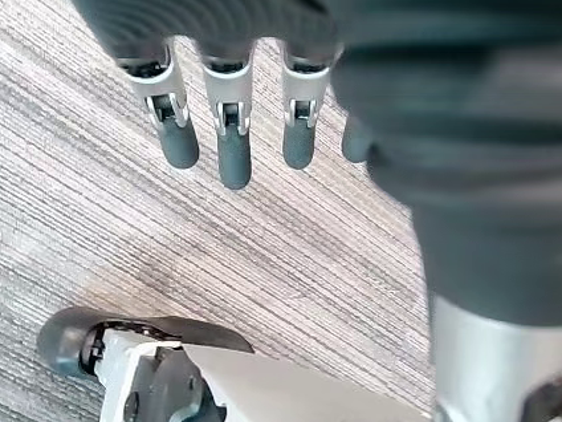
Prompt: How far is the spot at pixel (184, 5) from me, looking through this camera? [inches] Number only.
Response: 2.9

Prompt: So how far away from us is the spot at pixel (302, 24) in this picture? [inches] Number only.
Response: 2.9

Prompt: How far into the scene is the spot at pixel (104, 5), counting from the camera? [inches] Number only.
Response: 2.9

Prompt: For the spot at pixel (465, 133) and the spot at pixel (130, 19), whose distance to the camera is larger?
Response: spot at pixel (130, 19)

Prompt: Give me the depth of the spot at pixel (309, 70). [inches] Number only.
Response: 5.2

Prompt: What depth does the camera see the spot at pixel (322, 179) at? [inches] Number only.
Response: 20.0

